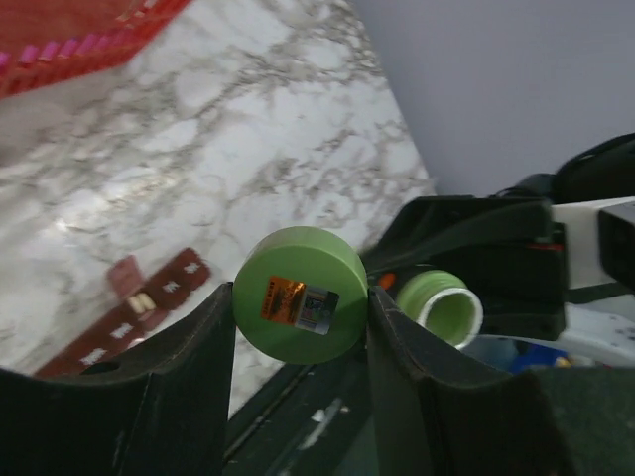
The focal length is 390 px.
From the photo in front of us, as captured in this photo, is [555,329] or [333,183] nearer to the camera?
[555,329]

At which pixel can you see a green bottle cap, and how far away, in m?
(300, 306), 0.133 m

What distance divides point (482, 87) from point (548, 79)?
0.325 ft

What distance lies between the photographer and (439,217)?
0.273m

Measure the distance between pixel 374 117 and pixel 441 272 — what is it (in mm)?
499

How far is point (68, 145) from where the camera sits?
0.353 metres

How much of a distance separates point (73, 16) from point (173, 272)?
0.219 meters

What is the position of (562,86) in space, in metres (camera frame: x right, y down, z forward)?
(0.374, -0.241, 0.594)

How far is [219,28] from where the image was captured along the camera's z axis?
1.588 ft

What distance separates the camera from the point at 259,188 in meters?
0.488

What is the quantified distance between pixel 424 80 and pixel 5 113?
0.629 meters

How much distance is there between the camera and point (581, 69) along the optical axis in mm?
569

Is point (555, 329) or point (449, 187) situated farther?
point (449, 187)

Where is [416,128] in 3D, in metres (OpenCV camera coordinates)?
(0.190, -0.226, 0.766)

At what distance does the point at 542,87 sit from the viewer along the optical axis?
2.000 ft

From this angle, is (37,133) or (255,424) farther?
(37,133)

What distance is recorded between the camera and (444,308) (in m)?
0.236

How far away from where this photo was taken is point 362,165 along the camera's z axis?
63.1cm
